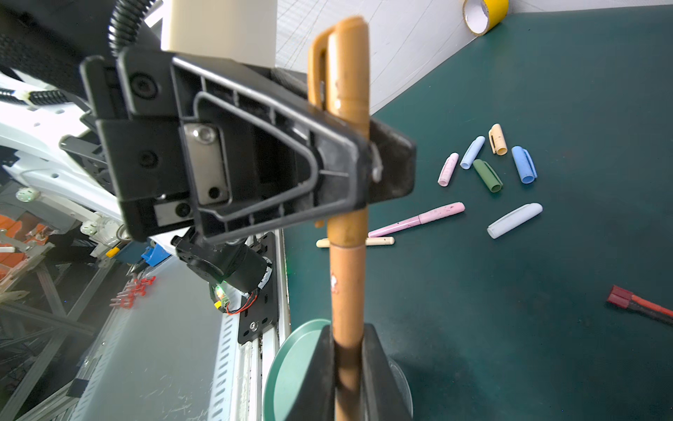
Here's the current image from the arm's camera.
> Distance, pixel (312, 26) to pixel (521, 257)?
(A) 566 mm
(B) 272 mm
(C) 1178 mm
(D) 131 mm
(A)
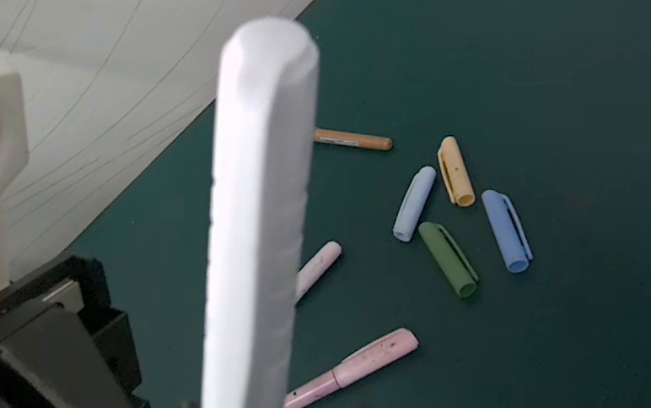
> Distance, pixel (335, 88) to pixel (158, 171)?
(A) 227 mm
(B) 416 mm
(A)
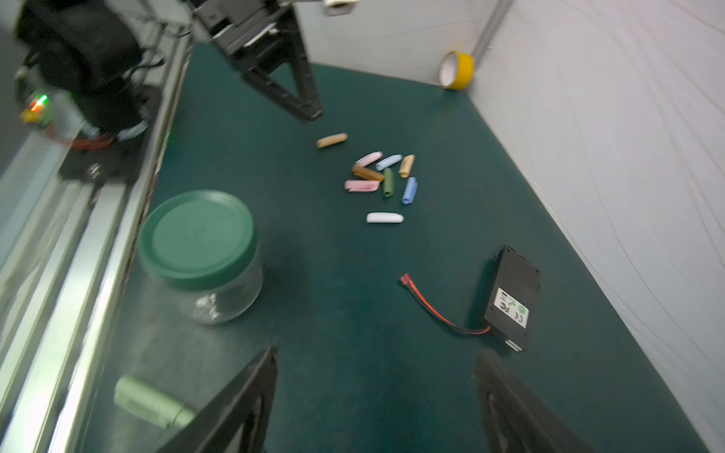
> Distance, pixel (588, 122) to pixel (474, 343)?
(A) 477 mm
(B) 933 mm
(A)
